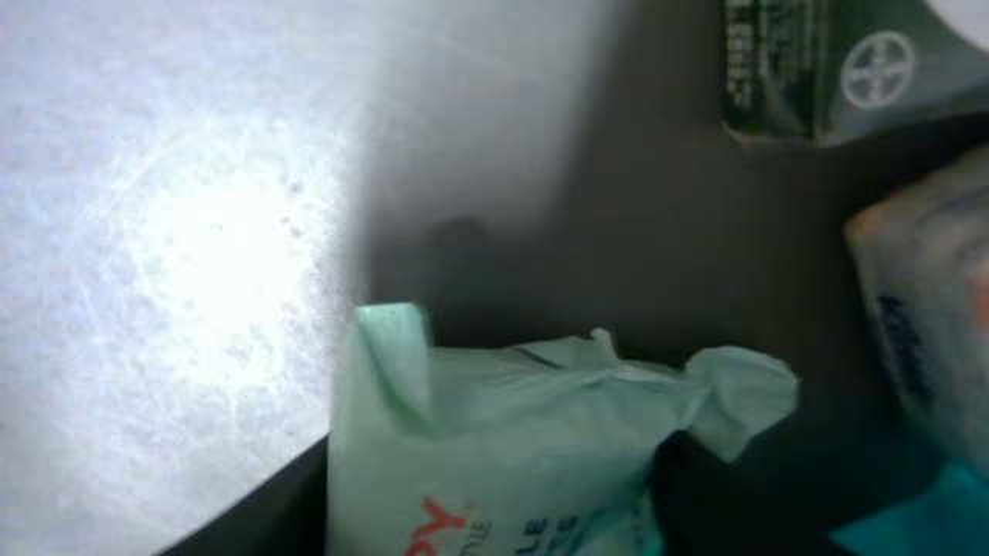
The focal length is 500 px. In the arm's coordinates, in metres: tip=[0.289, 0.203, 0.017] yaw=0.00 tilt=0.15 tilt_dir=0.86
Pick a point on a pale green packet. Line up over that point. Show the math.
Pale green packet: pixel (510, 448)
Where the gripper would land: (492, 456)
Error right in the picture ~ 0.001 m
Error up in the picture ~ 0.016 m
Picture right, in the arm's axes = (cos(yaw), sin(yaw)) = (cos(0.00), sin(0.00)) = (1.000, 0.000)
Picture up, in the arm's axes = (-sin(yaw), cos(yaw)) = (0.000, 1.000)
Move = error right * picture right + error up * picture up = 0.001 * (1.000, 0.000) + 0.016 * (0.000, 1.000) = (0.001, 0.016) m
New position = tip + move = (0.289, 0.203) + (0.001, 0.016) = (0.290, 0.219) m
Distance to move = sqrt(0.001**2 + 0.016**2) = 0.016 m
Lined up before the move (within 0.02 m)? 0.016 < 0.02, so yes
